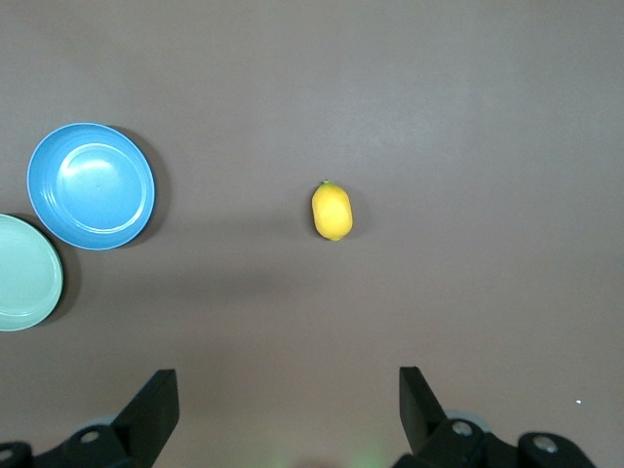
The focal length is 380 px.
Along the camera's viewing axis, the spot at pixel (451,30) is 561mm out.
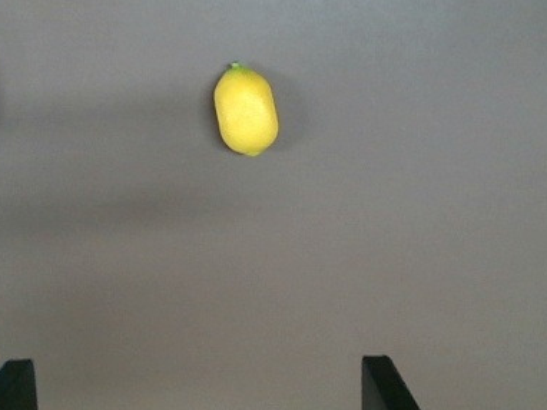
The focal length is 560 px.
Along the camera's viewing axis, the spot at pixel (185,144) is 581mm out.
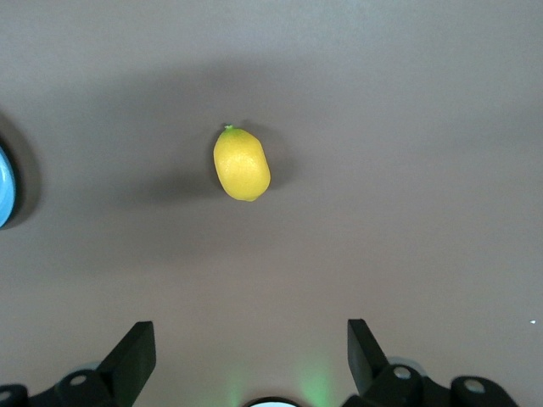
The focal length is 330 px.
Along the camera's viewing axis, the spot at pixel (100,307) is 522mm out.
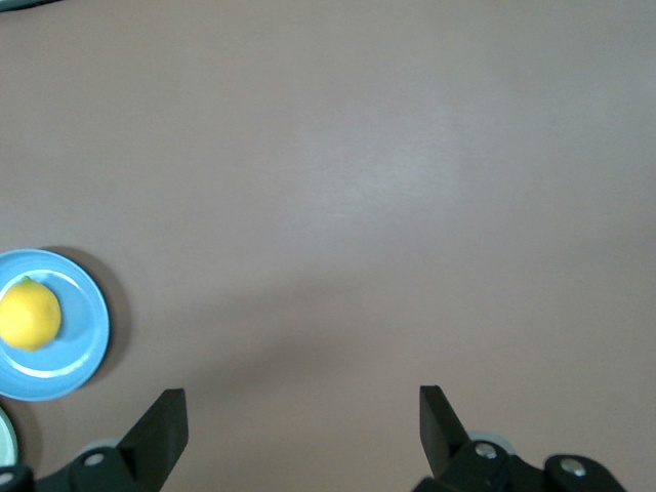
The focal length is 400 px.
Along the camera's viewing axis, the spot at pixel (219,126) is 521mm out.
